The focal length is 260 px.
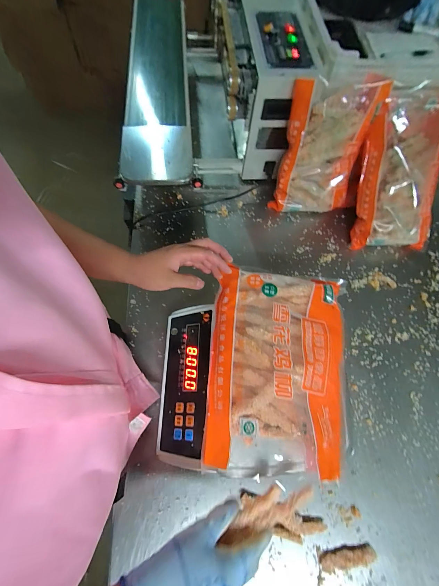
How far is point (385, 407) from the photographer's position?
1.819 ft

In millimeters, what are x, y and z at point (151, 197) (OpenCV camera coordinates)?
(-189, -268, 739)

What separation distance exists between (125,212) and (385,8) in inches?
50.27

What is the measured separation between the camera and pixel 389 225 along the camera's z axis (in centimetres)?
64.4

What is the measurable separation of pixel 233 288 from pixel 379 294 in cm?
43.4

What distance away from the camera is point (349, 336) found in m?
0.61

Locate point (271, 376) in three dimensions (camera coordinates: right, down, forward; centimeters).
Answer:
(7.6, 12.2, 38.6)

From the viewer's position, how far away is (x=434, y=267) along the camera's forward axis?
0.69m

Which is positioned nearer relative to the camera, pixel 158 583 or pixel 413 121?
pixel 158 583

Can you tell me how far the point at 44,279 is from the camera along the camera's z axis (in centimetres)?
19.7

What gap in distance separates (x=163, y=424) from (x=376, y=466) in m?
0.42

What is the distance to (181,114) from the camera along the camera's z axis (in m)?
0.66

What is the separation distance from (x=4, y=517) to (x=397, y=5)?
1.18m

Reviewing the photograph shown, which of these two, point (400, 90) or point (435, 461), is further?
point (400, 90)

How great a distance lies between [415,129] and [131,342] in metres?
0.85

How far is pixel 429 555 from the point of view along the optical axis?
45.9 centimetres

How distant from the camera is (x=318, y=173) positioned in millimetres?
648

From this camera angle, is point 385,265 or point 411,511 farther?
point 385,265

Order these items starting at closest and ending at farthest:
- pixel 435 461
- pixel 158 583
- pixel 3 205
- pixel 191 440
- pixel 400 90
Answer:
pixel 3 205 < pixel 158 583 < pixel 191 440 < pixel 435 461 < pixel 400 90

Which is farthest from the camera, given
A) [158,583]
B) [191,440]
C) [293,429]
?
[191,440]

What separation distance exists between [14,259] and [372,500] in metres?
0.66

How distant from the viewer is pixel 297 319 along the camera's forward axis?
44.0cm

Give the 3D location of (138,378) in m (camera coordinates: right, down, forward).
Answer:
(-0.155, 0.163, 0.503)
